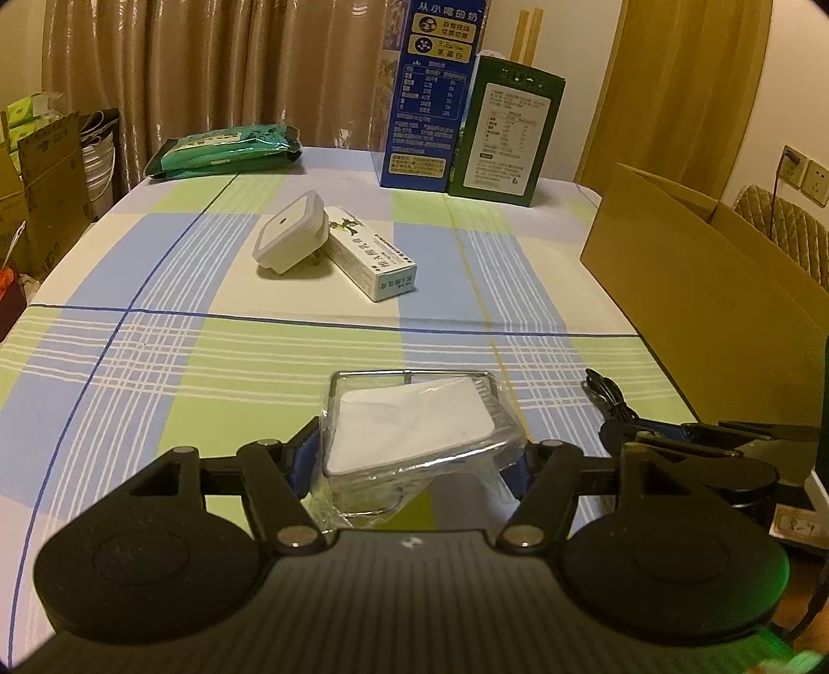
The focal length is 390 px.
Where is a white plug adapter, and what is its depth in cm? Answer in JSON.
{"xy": [290, 239], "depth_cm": 27.0}
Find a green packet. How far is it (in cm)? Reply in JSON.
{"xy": [223, 148], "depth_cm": 42.3}
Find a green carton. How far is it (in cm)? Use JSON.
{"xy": [503, 130], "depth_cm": 43.2}
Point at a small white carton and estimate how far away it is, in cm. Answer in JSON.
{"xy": [373, 260], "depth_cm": 28.9}
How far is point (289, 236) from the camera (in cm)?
26.9
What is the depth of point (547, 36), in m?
0.692
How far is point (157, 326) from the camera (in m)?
0.232
